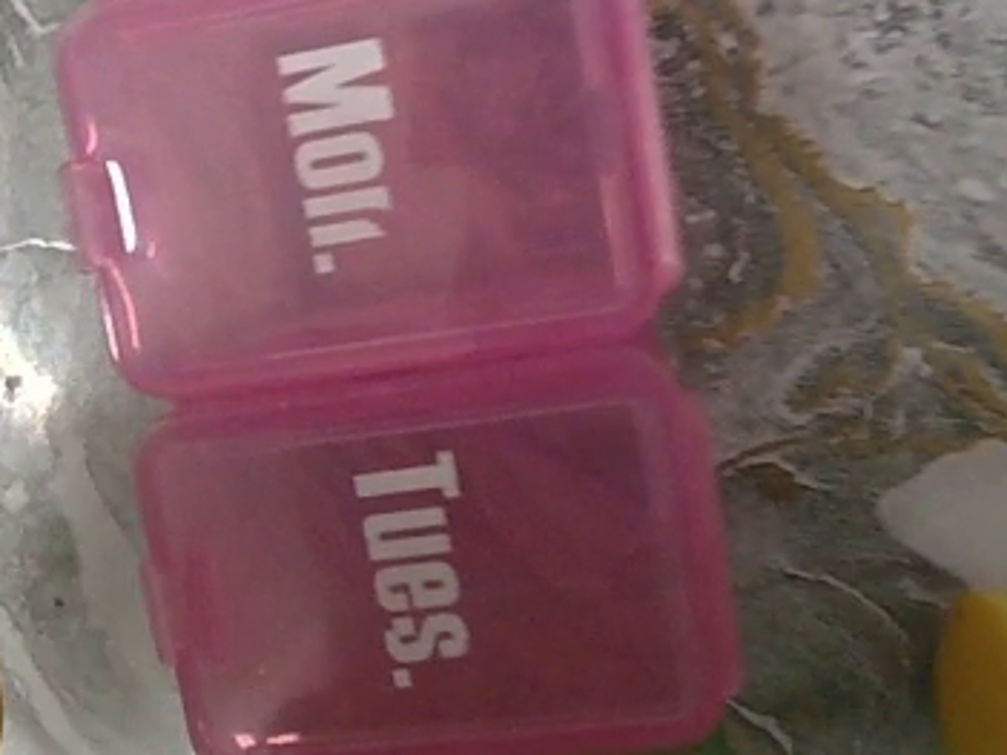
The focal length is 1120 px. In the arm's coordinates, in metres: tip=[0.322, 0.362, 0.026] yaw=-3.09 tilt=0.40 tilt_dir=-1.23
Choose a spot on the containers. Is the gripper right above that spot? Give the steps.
Containers: at (394, 400)
Going straight down, the gripper lands at: (467, 652)
Error right in the picture ≈ -0.002 m
Error up in the picture ≈ 0.025 m
Picture right, in the arm's axes = (cos(yaw), sin(yaw)) = (cos(-3.09), sin(-3.09)) = (-0.999, -0.052)
Picture up, in the arm's axes = (-sin(yaw), cos(yaw)) = (0.052, -0.999)
Move = error right · picture right + error up · picture up = -0.002 · (-0.999, -0.052) + 0.025 · (0.052, -0.999) = (0.003, -0.025) m
Goal = tip + move = (0.322, 0.362) + (0.003, -0.025) = (0.325, 0.337) m
Distance to move = √(0.003² + (-0.025)²) = 0.025 m
Lined up (within 0.02 m)? 0.025 ≥ 0.02, so no
